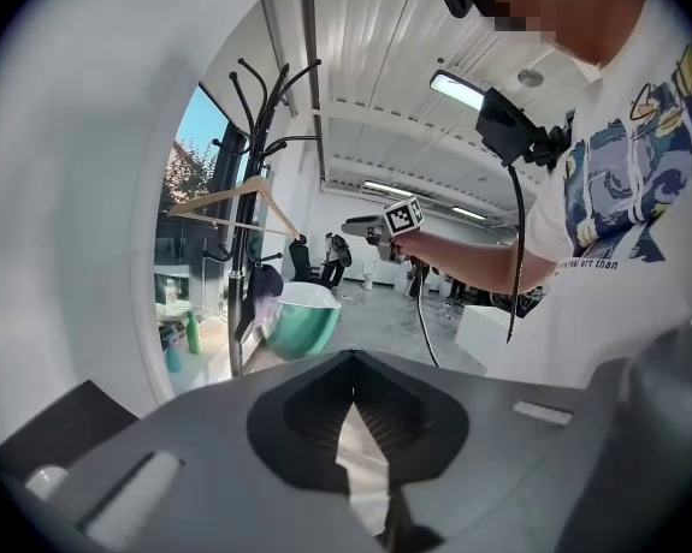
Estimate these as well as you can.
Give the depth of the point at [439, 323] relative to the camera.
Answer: Estimated at 2.885m.
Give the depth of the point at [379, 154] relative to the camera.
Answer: Estimated at 2.902m.
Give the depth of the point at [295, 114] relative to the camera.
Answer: Estimated at 1.649m.
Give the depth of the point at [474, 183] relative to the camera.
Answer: Estimated at 2.950m.
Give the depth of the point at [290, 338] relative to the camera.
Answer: Estimated at 1.361m.
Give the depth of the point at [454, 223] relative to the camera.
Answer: Estimated at 4.384m.
